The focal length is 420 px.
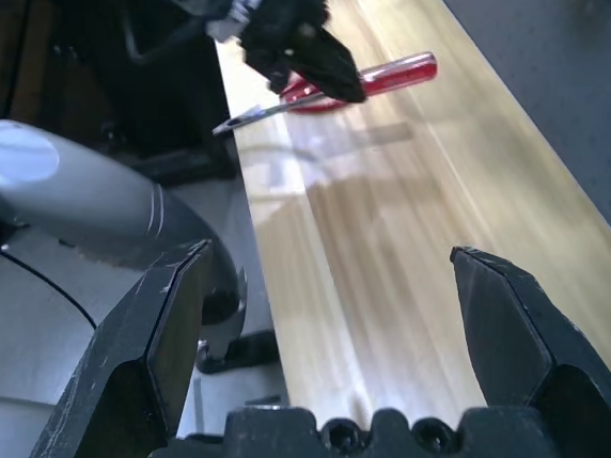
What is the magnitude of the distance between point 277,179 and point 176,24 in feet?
1.710

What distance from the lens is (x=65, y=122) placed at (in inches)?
52.71

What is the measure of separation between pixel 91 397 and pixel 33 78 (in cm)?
175.8

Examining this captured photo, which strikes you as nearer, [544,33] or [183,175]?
[544,33]

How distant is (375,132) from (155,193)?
0.781 feet

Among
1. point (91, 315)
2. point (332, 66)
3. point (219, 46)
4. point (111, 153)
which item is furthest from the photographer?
point (111, 153)

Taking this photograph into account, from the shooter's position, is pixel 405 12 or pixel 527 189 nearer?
pixel 527 189

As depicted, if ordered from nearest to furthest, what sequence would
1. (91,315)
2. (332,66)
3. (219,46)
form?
1. (332,66)
2. (219,46)
3. (91,315)

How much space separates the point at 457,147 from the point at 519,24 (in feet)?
0.434

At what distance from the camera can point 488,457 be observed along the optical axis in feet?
0.182

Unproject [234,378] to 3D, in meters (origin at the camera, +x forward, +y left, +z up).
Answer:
(0.887, 0.152, -0.317)

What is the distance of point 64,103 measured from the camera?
139.1 cm

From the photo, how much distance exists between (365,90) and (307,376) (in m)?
0.223

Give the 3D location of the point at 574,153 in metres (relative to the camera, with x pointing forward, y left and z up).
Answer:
(0.373, -0.234, 0.066)

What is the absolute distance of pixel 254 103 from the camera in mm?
448

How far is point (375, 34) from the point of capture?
50.2 cm

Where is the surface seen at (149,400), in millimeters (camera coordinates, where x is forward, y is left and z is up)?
(80, 30, -33)

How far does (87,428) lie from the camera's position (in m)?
0.062

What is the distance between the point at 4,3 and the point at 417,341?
2.107m

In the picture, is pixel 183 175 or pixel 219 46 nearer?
pixel 219 46

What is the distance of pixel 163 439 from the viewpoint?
86 millimetres

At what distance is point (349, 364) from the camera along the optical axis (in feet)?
0.998

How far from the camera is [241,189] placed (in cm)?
114.7
